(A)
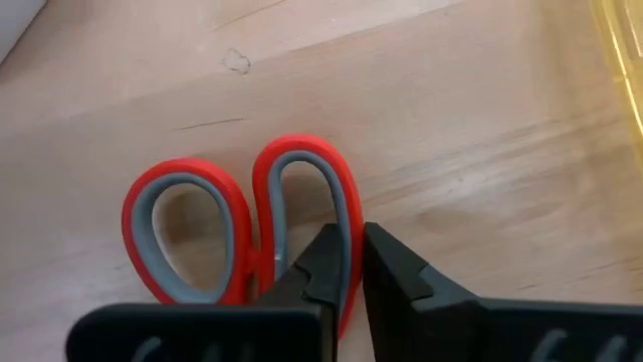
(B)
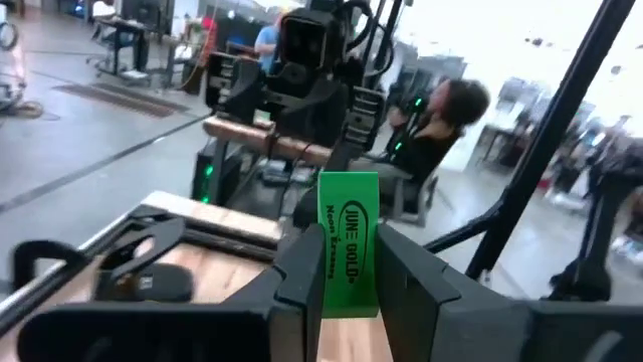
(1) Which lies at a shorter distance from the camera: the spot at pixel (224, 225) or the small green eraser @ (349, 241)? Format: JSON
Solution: {"result": "small green eraser @ (349, 241)"}
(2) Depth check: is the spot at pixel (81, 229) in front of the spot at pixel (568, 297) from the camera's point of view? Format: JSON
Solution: {"result": false}
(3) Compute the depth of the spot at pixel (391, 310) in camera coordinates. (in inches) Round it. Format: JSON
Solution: {"result_in": 3}
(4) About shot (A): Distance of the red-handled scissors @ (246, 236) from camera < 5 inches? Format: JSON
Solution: {"result": true}
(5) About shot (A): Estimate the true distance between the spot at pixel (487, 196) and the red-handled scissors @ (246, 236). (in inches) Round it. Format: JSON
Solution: {"result_in": 3}
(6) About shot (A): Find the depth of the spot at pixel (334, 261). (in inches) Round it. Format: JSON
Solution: {"result_in": 3}
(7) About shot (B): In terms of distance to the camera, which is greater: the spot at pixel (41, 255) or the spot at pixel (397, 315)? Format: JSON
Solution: {"result": "spot at pixel (41, 255)"}
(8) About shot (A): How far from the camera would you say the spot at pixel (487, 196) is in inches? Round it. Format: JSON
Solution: {"result_in": 4}
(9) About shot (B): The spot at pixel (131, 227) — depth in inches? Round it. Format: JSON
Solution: {"result_in": 26}
